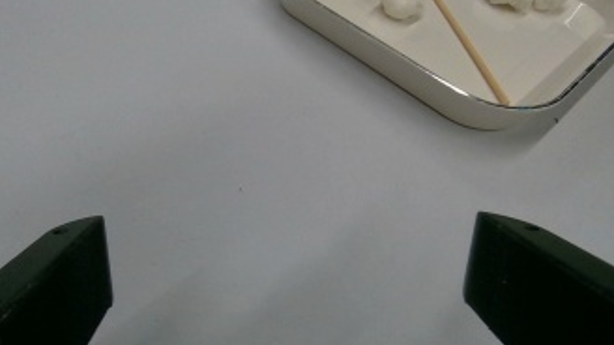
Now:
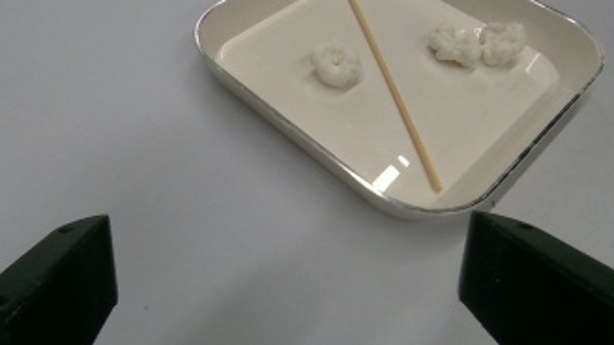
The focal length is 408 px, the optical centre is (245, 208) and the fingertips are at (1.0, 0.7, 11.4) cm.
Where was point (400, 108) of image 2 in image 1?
[463, 39]
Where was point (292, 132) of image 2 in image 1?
[373, 43]
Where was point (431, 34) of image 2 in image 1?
out of view
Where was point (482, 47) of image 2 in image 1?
out of view
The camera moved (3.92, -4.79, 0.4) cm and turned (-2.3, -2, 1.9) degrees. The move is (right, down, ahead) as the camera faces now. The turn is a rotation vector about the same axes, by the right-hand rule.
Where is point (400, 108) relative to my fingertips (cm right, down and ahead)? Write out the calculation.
Match in image 1: (463, 39)
Lens distortion: small
With the camera's turn undone = (463, 39) rotated by (2.3, 2, -1.9) degrees = (480, 8)
Disparity in y = 8 - 108 = -100 px
Pixels from centre = 8 - 208 = -200 px
Depth = (focal length * move down - pixels from centre * move ahead) / disparity = (408 * (-4.79) - (-200) * 0.4) / (-100) = (-1954.32 - (-80)) / (-100) = -1874.32 / (-100) = 18.7 cm
Right of the camera = (x - centre x) * depth / focal length = (400 - 245) * 18.7 / 408 = 7.1 cm
Down from the camera = (y - centre y) * depth / focal length = (108 - 208) * 18.7 / 408 = -4.6 cm
From the fingertips = (right, down, depth) - fingertips = (7.1, -4.6, 18.7) - (1.0, 0.7, 11.4) = (6.1, -5.3, 7.3) cm
Is that point where the fingertips would close? no
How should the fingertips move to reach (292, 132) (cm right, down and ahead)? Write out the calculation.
Match in image 1: (373, 43)
Lens distortion: small
With the camera's turn undone = (373, 43) rotated by (2.3, 2, -1.9) degrees = (385, 17)
Disparity in y = 17 - 132 = -115 px
Pixels from centre = 17 - 208 = -191 px
Depth = (focal length * move down - pixels from centre * move ahead) / disparity = (408 * (-4.79) - (-191) * 0.4) / (-115) = (-1954.32 - (-76.4)) / (-115) = -1877.92 / (-115) = 16.3 cm
Right of the camera = (x - centre x) * depth / focal length = (292 - 245) * 16.3 / 408 = 1.9 cm
Down from the camera = (y - centre y) * depth / focal length = (132 - 208) * 16.3 / 408 = -3.0 cm
From the fingertips = (right, down, depth) - fingertips = (1.9, -3.0, 16.3) - (1.0, 0.7, 11.4) = (0.9, -3.7, 4.9) cm
Is that point where the fingertips would close? no
